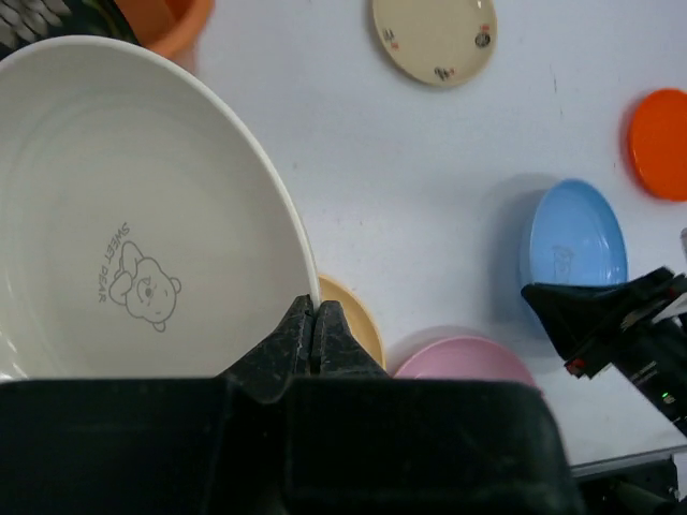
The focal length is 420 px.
estimated depth of point 336,33 ... 441 mm
point 409,181 camera range ... 459 mm
point 409,181 → point 261,237 length ... 330 mm
